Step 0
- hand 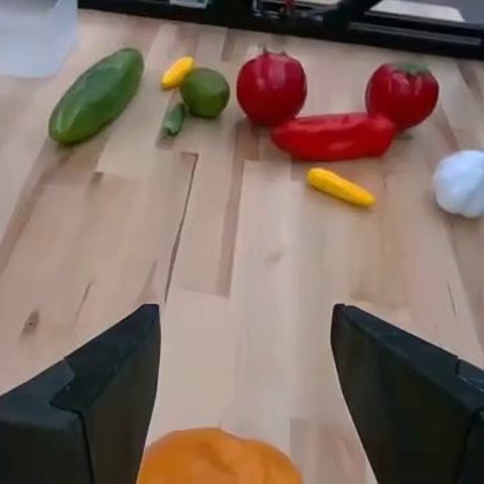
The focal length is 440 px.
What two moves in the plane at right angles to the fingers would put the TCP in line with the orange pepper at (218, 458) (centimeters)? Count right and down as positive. -1, 10
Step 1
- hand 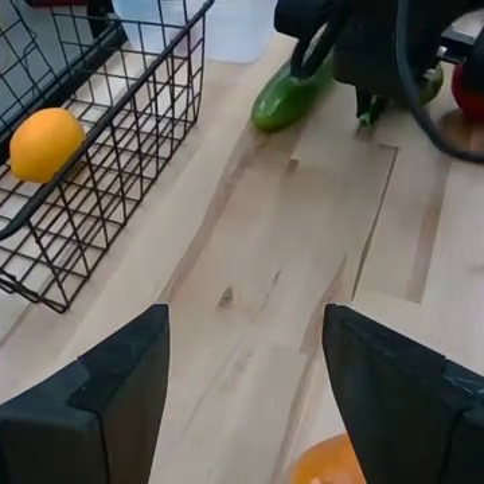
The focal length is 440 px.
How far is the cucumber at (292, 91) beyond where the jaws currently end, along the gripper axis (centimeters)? 34
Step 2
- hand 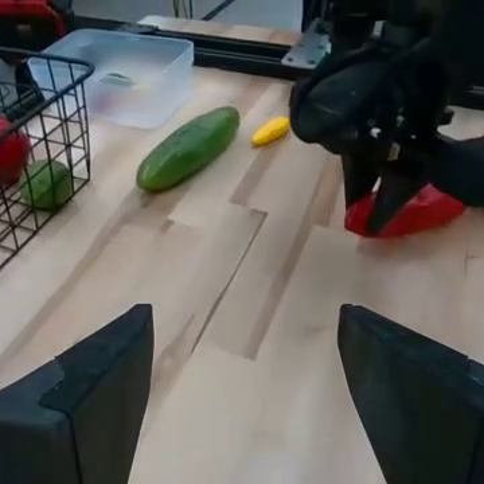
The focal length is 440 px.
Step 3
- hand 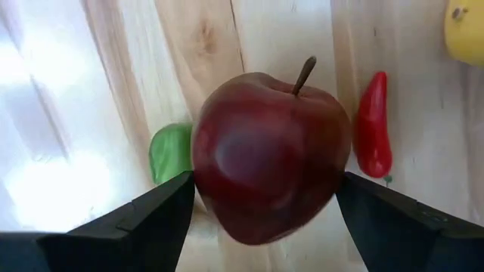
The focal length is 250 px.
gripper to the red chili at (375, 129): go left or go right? right
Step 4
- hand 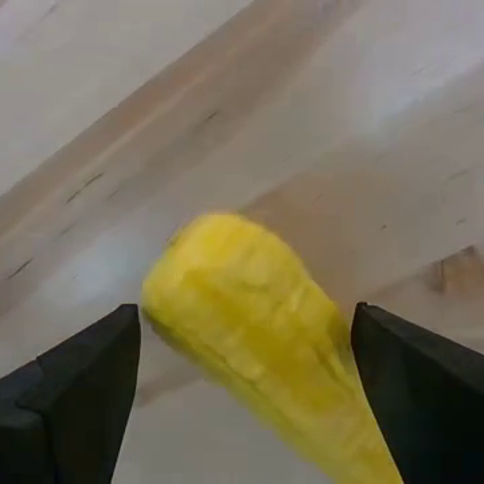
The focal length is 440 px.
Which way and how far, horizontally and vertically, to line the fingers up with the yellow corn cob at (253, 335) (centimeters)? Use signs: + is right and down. 0, 1
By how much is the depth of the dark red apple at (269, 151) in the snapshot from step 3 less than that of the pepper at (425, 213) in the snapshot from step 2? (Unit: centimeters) 30
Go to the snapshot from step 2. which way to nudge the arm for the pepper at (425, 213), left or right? right
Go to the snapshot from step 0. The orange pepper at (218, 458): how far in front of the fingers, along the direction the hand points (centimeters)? 5
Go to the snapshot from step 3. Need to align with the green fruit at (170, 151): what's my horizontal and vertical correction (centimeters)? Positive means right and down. -5, 0
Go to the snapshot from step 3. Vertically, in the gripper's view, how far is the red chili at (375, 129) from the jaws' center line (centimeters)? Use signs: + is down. -2
